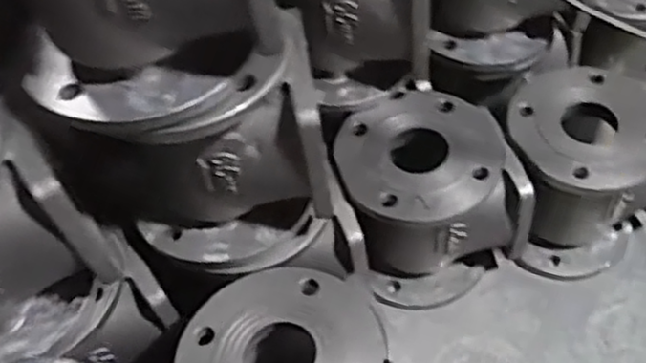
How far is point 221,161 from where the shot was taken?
0.62 m

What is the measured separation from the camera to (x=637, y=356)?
0.81 m

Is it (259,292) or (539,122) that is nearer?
(259,292)

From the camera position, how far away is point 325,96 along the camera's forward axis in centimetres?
79.9

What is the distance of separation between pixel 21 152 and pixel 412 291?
1.594ft

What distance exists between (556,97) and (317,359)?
0.40m

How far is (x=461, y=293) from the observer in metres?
0.88

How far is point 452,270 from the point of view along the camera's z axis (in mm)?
892

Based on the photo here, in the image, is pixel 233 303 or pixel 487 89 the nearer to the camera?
pixel 233 303

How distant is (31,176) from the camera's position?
1.820 feet

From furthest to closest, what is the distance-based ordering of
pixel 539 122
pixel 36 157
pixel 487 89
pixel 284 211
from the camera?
pixel 487 89 > pixel 539 122 > pixel 284 211 > pixel 36 157

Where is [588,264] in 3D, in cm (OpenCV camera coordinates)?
(33.8, 10.5, 86.9)

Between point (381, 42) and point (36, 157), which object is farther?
point (381, 42)

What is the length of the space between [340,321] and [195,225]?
168mm

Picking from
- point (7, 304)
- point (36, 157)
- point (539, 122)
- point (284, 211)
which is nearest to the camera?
point (36, 157)

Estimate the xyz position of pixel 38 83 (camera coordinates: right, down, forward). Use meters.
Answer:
(-0.201, -0.070, 0.555)

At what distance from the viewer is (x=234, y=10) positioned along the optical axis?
496mm

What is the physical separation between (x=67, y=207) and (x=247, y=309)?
186 mm

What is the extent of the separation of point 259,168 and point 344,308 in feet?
0.52

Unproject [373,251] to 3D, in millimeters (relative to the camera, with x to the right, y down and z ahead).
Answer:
(61, 84, 853)

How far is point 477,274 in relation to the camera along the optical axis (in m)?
0.89

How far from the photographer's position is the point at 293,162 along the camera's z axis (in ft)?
1.99

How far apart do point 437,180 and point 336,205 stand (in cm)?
10.9
